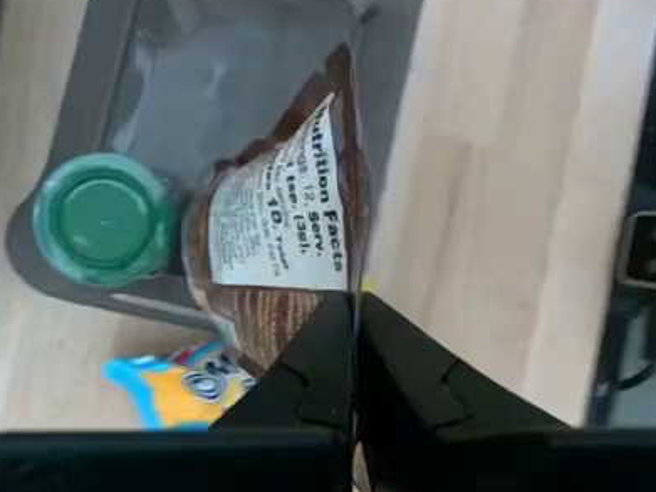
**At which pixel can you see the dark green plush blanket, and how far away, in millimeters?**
The camera can't see the dark green plush blanket from here.

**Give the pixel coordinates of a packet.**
(289, 219)

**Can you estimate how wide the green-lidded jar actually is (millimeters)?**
About 46 millimeters

